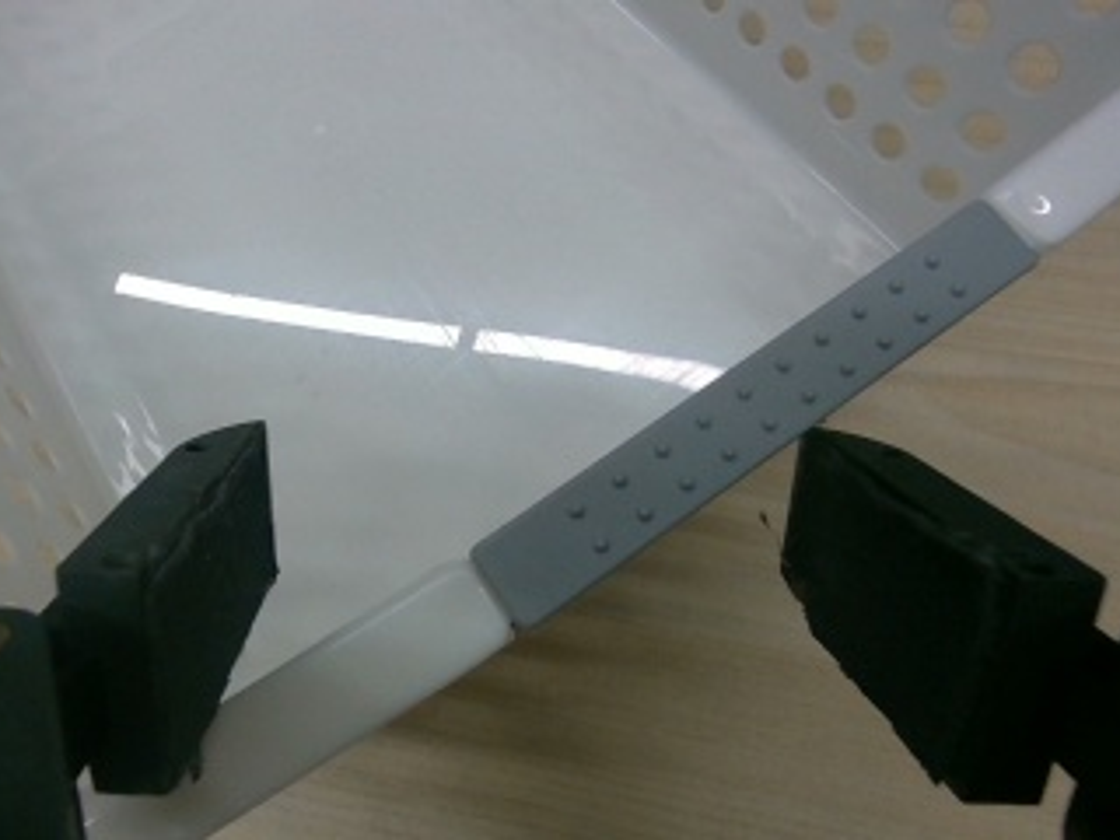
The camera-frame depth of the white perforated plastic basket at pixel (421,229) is 20 centimeters.
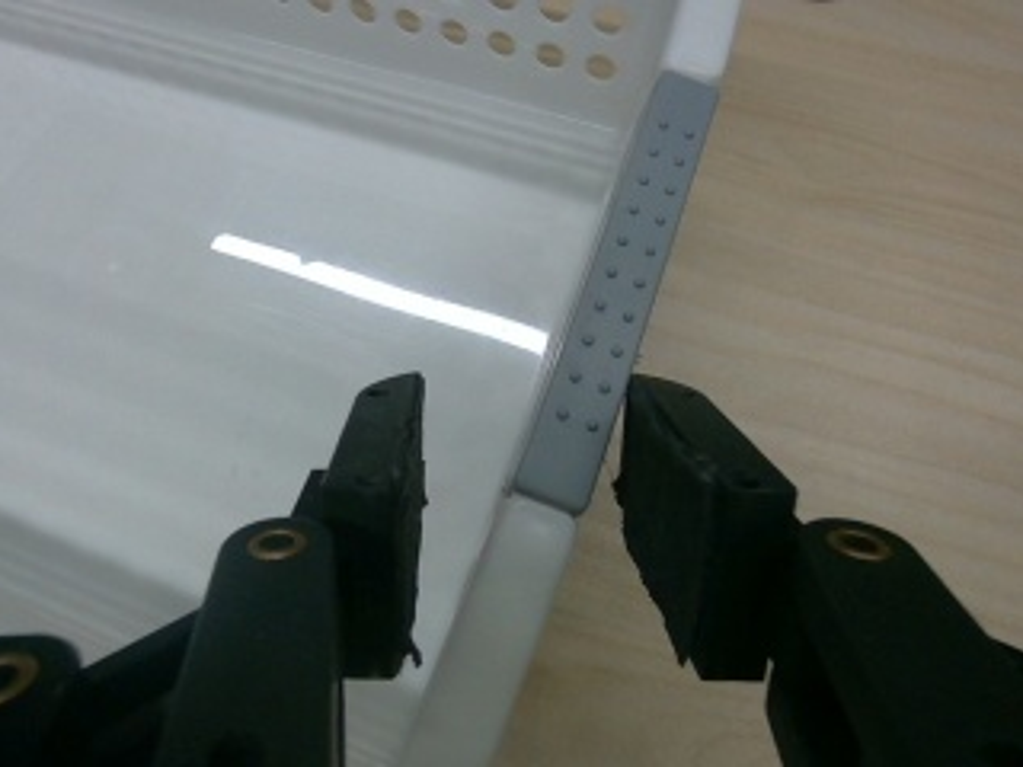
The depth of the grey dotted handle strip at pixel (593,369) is 10 centimeters.
